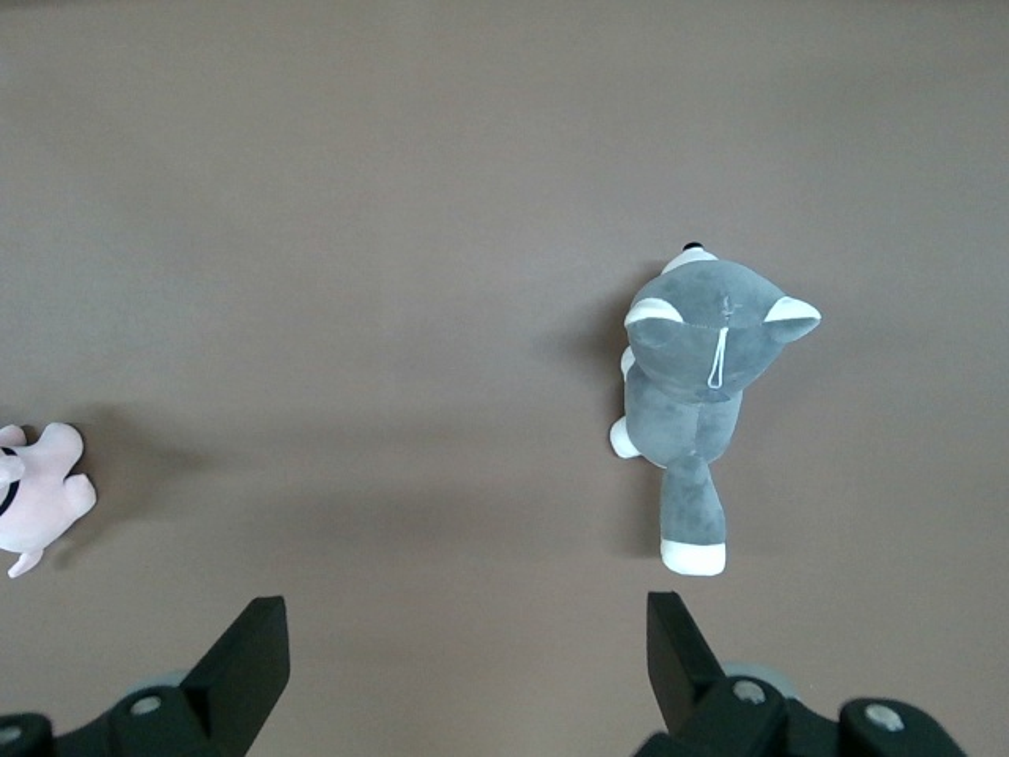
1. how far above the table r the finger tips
44 cm.
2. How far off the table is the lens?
60 cm.
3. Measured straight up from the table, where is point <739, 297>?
16 cm.
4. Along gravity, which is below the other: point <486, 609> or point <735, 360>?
Point <486, 609>.
